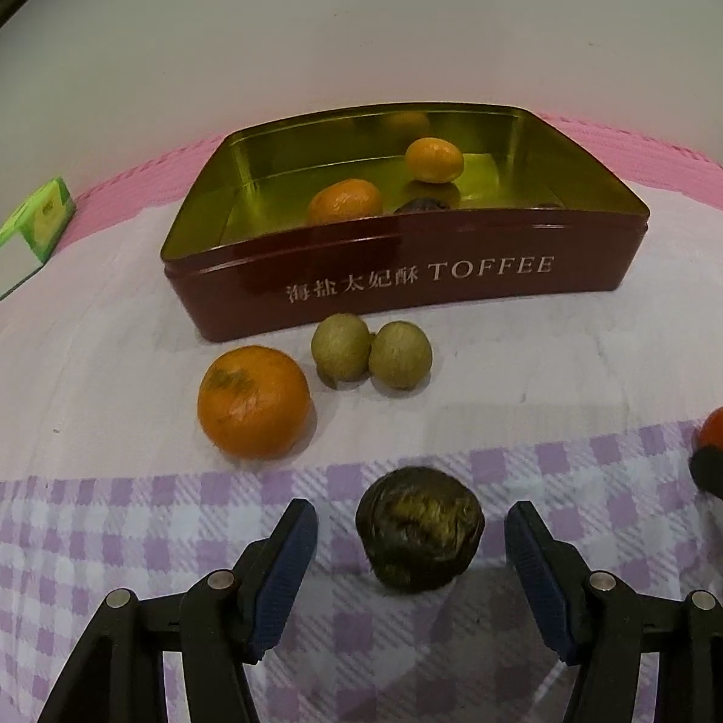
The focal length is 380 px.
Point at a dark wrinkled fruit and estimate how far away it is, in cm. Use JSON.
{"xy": [420, 535], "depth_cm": 10.0}
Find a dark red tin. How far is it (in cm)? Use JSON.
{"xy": [408, 283], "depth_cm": 15.7}
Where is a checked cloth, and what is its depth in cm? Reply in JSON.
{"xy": [105, 544], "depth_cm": 11.3}
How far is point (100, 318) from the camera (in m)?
0.18
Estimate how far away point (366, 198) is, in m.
0.17
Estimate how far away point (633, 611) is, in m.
0.06
